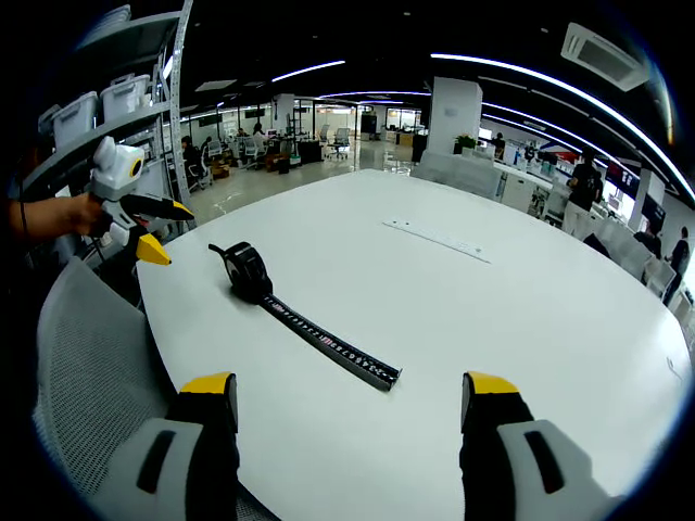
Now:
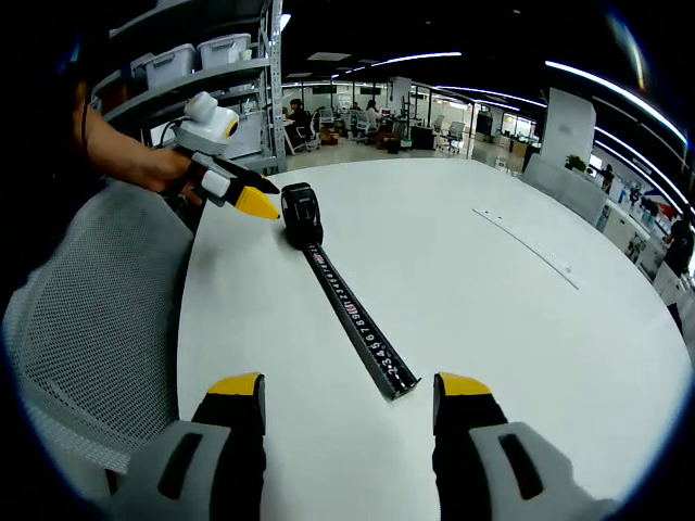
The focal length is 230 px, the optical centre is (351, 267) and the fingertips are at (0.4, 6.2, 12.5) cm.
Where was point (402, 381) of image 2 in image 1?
[389, 376]
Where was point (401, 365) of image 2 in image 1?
[383, 366]
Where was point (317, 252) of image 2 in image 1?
[274, 302]
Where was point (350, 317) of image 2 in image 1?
[330, 347]
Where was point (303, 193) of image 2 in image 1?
[248, 253]
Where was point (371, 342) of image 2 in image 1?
[355, 359]
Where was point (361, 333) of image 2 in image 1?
[344, 356]
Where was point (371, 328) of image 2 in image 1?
[349, 349]
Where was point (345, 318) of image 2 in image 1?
[327, 350]
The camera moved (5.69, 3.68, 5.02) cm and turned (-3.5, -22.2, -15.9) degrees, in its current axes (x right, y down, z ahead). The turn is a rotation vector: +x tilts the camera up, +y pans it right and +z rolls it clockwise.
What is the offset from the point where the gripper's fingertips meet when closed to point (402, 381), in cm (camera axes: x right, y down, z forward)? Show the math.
Same point in image 1: (389, 376)
Lens distortion: too large to triangulate
Depth by eye ≈ 17.0 cm
Right of the camera ≈ 4.2 cm
Down from the camera ≈ 9.4 cm
Offset = (right, down, depth) - fingertips = (4.2, 9.4, 17.0) - (0.4, 6.2, 12.5) = (3.8, 3.2, 4.5) cm
Would closing now pinch that exact spot? no
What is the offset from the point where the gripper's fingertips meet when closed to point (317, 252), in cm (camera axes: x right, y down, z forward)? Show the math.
Same point in image 1: (274, 302)
Lens distortion: too large to triangulate
Depth by eye ≈ 31.9 cm
Right of the camera = (x - centre x) * depth / focal length = (317 - 351) * 31.9 / 230 = -4.7 cm
Down from the camera = (y - centre y) * depth / focal length = (252 - 267) * 31.9 / 230 = -2.1 cm
Offset = (right, down, depth) - fingertips = (-4.7, -2.1, 31.9) - (0.4, 6.2, 12.5) = (-5.1, -8.3, 19.4) cm
Would closing now pinch that exact spot? no
